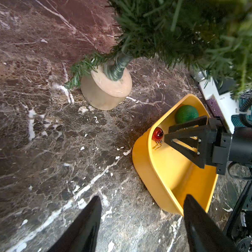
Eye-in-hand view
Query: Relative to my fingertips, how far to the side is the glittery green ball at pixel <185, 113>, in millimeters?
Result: With respect to the gripper tips, the lateral displacement of the glittery green ball at pixel <185, 113> is 103 mm to the right.
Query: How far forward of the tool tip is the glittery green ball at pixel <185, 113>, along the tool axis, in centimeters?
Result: The forward offset of the glittery green ball at pixel <185, 113> from the gripper's fingertips along the gripper's axis is 24.0 cm.
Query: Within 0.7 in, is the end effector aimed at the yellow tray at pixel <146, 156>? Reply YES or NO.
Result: NO.
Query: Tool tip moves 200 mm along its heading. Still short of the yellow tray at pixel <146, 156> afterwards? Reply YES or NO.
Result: NO.
